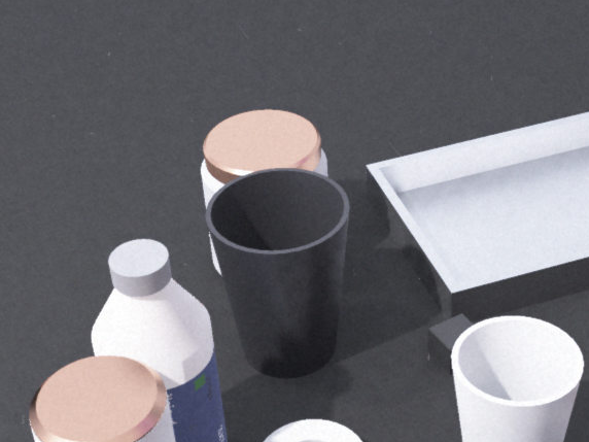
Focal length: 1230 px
From where the camera is, is the bottle near [169, 347] the more distant one compared to pixel [375, 310]? Answer yes or no.
Answer:
no
Give me the range from the camera to pixel [311, 235].
Answer:
roughly 0.77 metres
Estimate the distance between the camera and the tray near [554, 207].
Answer:
roughly 0.88 metres
Depth estimate for pixel [299, 268], please.
Answer:
roughly 0.70 metres
Nearer to camera: pixel [218, 154], or the cup near [516, 375]?
Answer:
the cup near [516, 375]
If I'm looking through this camera, how far away is pixel [280, 391]?
Answer:
roughly 0.75 metres
How far away does pixel [394, 401] sit from the point where this was shot?
Answer:
roughly 0.74 metres
